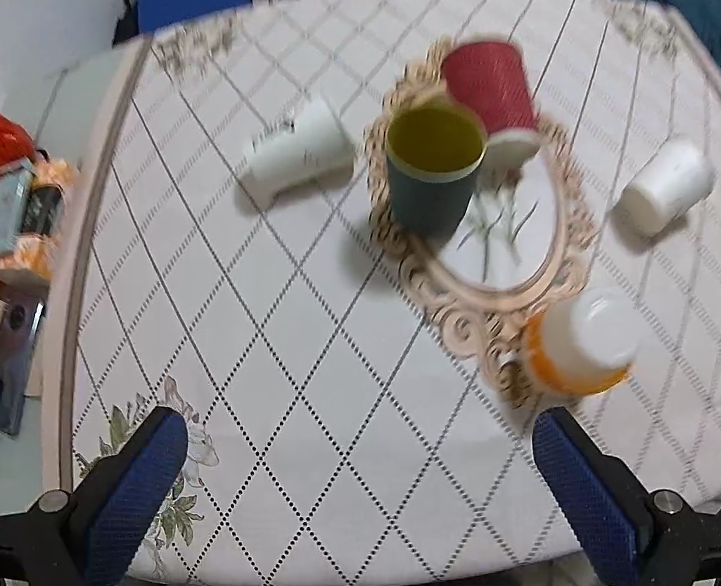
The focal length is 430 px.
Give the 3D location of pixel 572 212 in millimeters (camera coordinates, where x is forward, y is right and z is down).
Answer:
(365, 198, -74)

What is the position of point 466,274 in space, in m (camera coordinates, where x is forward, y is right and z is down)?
(0.355, 0.088, -0.016)

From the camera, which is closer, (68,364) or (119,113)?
(68,364)

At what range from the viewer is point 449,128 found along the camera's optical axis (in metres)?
0.29

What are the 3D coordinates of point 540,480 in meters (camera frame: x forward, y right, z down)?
(0.295, 0.141, 0.148)

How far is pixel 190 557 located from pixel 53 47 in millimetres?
969

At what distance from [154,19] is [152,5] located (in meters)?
0.04

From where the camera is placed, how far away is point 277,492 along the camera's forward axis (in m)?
0.31

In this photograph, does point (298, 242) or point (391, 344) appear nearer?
point (391, 344)

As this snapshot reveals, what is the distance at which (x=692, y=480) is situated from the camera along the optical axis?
10.79 inches

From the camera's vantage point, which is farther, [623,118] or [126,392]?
[623,118]

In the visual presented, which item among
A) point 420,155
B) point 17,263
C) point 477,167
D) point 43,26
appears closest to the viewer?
point 477,167

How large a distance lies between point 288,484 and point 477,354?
181 millimetres

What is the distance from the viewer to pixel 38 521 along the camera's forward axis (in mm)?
57

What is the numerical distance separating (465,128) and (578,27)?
36.7 cm

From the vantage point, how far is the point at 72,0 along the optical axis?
65.7 centimetres

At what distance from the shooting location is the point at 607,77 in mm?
419

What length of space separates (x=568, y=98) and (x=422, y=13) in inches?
8.51

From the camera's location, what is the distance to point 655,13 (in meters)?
0.47

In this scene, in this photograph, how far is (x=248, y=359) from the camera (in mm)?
345

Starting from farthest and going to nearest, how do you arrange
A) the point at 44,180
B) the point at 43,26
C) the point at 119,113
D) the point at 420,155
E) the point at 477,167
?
the point at 43,26, the point at 119,113, the point at 44,180, the point at 420,155, the point at 477,167

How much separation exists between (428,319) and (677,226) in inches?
11.21

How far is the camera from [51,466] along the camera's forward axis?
0.32 m
